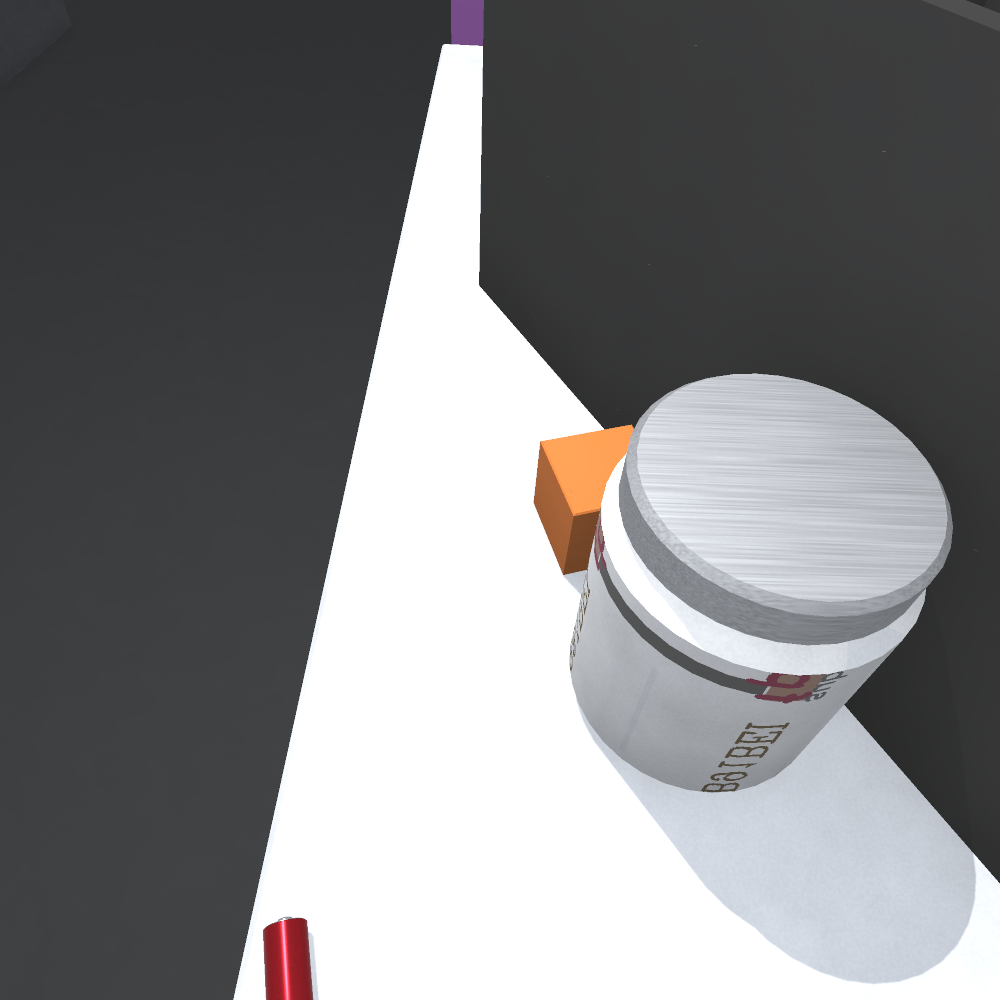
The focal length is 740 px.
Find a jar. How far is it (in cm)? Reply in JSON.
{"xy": [749, 576], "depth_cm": 14.4}
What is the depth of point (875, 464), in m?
0.164
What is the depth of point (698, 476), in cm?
16.0
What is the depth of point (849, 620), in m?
0.143
